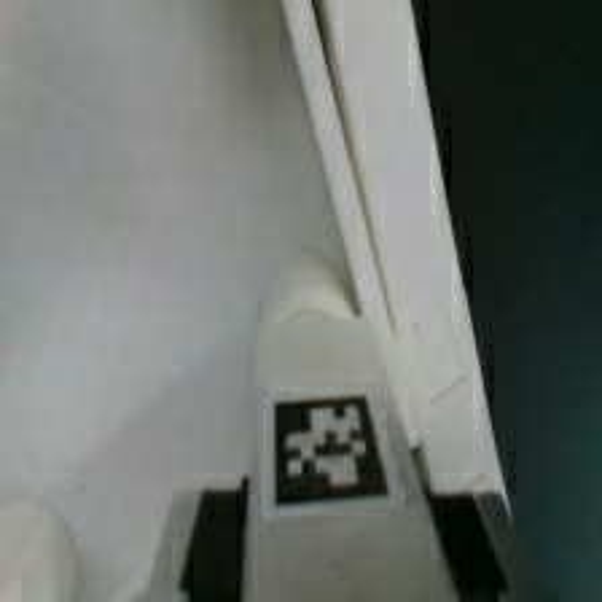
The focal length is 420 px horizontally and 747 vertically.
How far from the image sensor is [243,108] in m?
0.136

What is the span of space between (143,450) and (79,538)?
0.032 metres

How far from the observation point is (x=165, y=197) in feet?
0.457

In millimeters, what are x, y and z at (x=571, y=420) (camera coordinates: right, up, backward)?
(101, -27, -162)

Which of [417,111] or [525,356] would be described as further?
[525,356]

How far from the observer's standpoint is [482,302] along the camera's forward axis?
0.501 feet

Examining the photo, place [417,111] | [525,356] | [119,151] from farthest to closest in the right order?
1. [525,356]
2. [119,151]
3. [417,111]

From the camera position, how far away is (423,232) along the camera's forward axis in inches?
4.68

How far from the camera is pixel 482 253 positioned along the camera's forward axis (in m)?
0.150

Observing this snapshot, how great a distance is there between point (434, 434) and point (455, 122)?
5.9cm

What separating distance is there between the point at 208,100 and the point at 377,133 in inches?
2.18

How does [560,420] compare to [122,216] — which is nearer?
[122,216]

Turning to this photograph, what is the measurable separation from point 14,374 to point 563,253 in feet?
0.634

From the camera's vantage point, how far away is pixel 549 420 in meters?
0.162

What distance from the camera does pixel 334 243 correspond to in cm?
14.4

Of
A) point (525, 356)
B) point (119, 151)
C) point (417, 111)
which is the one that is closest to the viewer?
point (417, 111)

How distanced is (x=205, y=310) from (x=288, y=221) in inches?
1.32

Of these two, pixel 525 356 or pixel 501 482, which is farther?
pixel 525 356

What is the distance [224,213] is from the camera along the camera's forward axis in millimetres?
141

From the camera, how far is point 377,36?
11.0 centimetres

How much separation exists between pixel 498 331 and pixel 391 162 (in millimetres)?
67

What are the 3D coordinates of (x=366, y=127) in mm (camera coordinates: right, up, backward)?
(16, 25, -114)

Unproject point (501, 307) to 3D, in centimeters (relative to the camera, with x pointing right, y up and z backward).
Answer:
(7.0, -0.2, -15.3)
